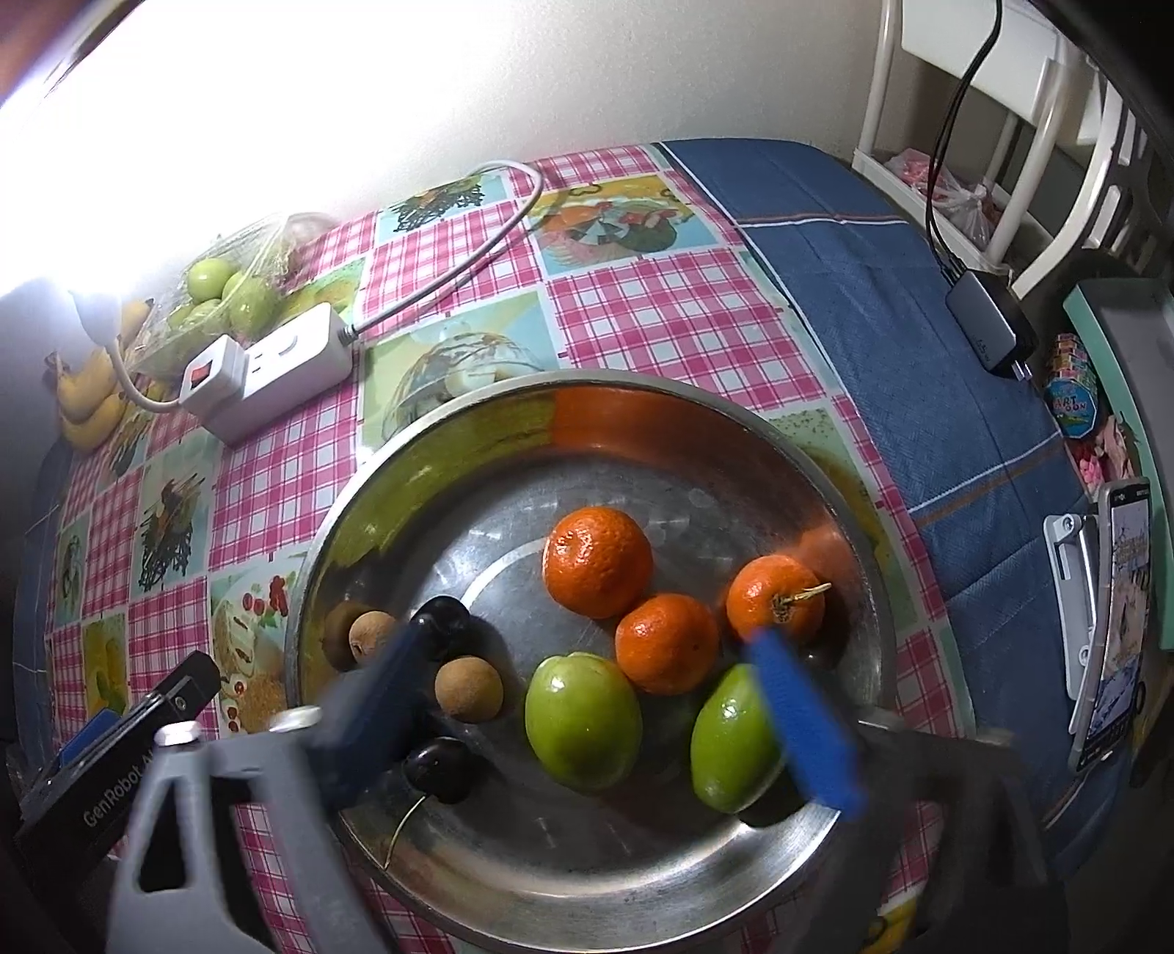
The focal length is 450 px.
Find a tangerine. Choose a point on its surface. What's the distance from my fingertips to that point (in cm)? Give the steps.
Where the fingertips would meet: at (588, 628), depth ≈ 12.9 cm
Tangerine: at (596, 555), depth ≈ 14.6 cm
Forward = object depth - fingertip depth = 14.6 - 12.9 = 1.7 cm
Right of the fingertips ≈ 0.3 cm
Down from the fingertips ≈ -2.0 cm
Total distance = sqrt(forward^2 + right^2 + down^2) = sqrt(1.7^2 + 0.3^2 + (-2.0)^2) = 2.6 cm
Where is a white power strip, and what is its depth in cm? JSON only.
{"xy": [234, 389], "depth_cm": 20.5}
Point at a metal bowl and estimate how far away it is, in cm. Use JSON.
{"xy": [527, 866], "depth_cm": 13.5}
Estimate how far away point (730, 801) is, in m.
0.119
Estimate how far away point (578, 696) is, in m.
0.130
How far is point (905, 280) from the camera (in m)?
0.230
